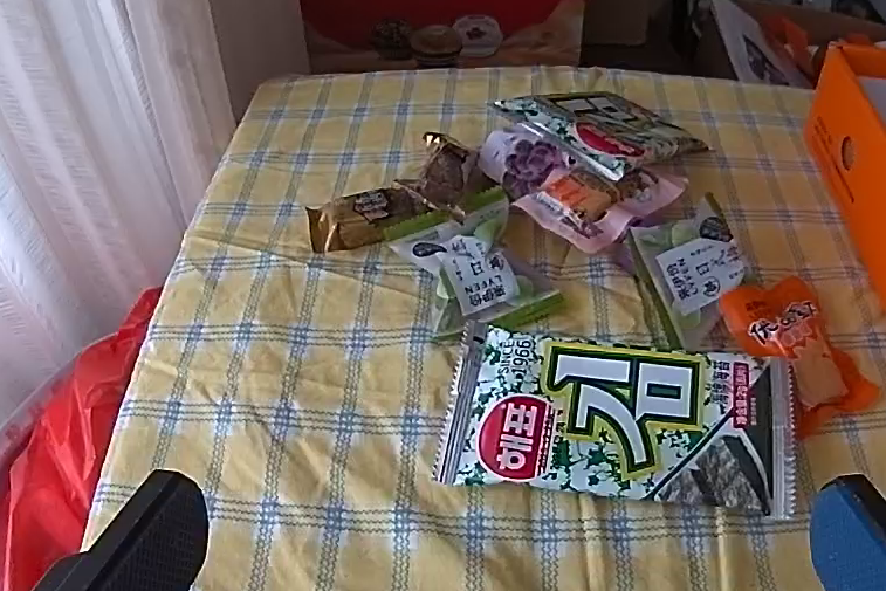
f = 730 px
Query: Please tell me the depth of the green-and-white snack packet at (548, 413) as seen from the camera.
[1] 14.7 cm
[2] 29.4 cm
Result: [2] 29.4 cm
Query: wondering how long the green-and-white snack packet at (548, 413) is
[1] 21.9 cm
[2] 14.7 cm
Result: [2] 14.7 cm
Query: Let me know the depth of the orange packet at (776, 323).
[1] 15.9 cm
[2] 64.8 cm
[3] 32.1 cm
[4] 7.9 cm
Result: [3] 32.1 cm
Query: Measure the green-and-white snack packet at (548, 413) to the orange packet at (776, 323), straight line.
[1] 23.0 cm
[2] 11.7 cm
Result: [2] 11.7 cm
